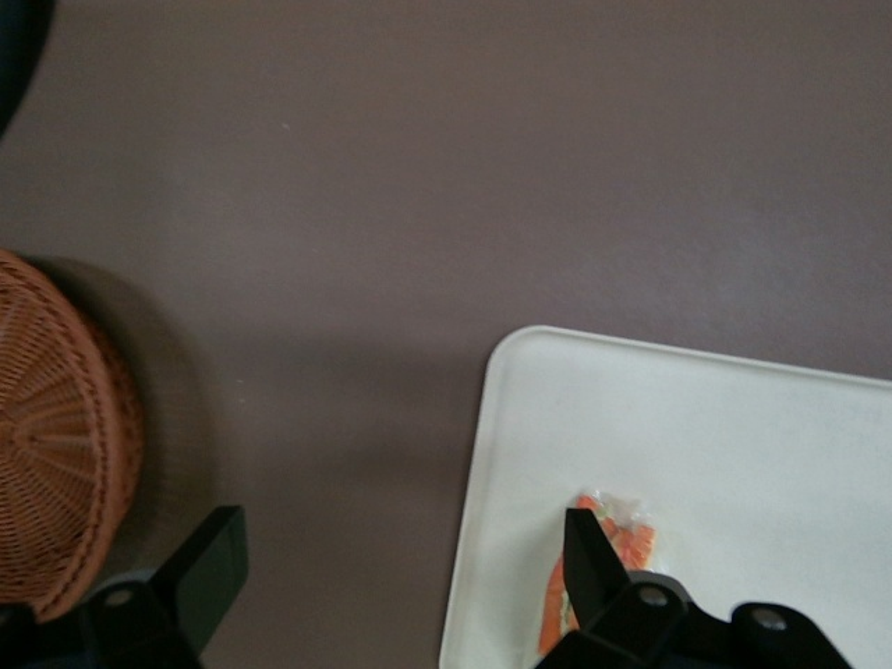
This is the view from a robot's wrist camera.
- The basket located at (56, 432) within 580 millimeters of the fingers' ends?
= yes
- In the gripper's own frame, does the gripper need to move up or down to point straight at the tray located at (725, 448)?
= down
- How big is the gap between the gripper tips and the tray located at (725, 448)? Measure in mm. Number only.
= 247
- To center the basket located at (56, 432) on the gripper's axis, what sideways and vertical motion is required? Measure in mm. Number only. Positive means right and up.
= (-278, -53)
